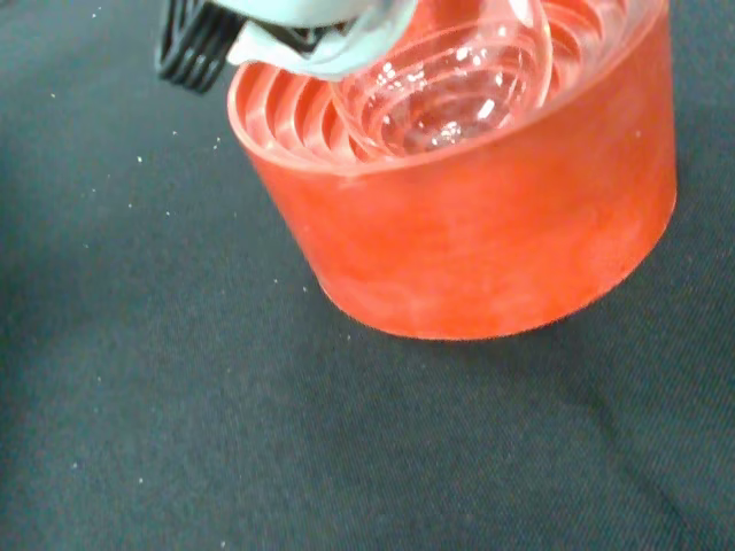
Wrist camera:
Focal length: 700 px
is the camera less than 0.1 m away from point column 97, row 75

No.

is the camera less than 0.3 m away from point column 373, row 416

Yes.

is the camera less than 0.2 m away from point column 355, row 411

Yes.

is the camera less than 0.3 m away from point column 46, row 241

Yes.

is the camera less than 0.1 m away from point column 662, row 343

No.

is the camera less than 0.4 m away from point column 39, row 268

Yes.

